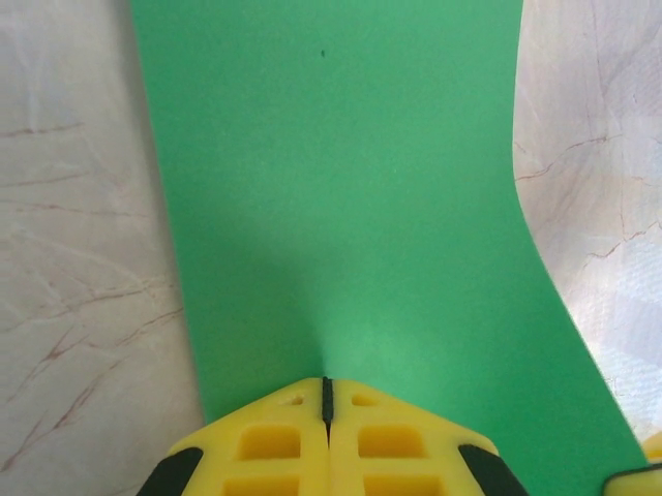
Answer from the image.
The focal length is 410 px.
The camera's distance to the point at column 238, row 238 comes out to 7.3 centimeters.
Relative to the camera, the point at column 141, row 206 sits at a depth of 6.4 centimeters.
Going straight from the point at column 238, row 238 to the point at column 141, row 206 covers 1.7 centimeters.
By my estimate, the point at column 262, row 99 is 7.0 centimeters from the camera.
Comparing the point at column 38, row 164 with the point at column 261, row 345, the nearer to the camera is the point at column 38, row 164.
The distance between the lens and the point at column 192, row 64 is 6.2 centimeters.
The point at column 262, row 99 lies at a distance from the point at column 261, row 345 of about 4.6 centimeters.
